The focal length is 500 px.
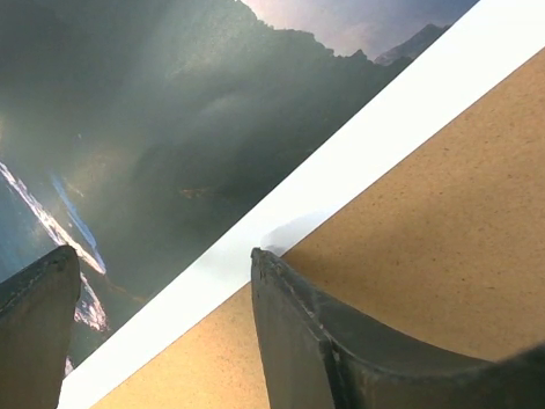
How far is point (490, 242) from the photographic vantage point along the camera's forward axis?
12.4cm

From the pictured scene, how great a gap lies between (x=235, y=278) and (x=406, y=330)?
51mm

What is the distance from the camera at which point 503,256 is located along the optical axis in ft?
0.405

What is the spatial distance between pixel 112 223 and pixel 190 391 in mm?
68

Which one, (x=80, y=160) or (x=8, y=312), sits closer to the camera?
(x=8, y=312)

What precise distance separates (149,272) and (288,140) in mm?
72

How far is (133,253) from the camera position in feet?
0.569

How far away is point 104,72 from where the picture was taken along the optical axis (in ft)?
0.516

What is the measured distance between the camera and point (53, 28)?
0.527ft

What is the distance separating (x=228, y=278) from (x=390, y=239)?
0.053 meters

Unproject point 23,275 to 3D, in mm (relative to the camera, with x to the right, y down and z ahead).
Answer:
(-58, 17, 109)

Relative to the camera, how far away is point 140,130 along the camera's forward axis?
157 millimetres

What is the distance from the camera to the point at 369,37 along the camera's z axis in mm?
122

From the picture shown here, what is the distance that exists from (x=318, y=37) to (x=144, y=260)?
0.096 metres

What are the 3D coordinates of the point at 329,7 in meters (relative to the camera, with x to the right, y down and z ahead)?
(0.013, -0.048, 0.124)

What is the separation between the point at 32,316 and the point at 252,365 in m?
0.085

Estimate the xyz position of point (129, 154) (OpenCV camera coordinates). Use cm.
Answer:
(-4.9, -1.7, 16.2)

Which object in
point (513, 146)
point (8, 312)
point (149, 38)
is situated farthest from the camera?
point (149, 38)

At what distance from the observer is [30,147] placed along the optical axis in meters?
0.182

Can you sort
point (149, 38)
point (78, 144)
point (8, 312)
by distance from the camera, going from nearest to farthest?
point (8, 312) → point (149, 38) → point (78, 144)

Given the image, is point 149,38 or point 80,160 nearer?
point 149,38

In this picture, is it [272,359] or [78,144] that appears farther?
[78,144]

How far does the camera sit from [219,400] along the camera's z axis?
0.573 feet
